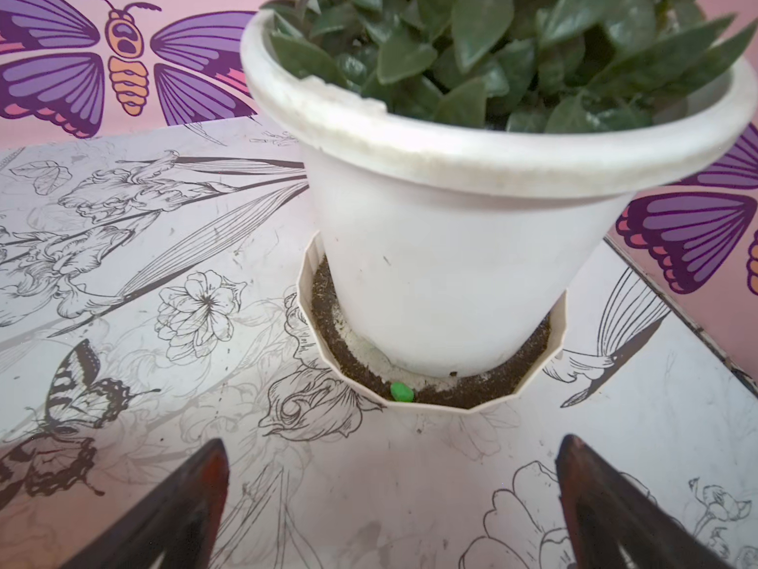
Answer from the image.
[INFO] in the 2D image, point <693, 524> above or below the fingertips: below
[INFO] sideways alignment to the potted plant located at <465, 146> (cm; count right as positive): 1.5
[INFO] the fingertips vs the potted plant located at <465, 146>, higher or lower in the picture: lower
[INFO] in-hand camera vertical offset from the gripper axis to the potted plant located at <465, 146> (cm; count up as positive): 7.8
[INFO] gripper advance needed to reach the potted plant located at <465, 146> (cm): 1.1
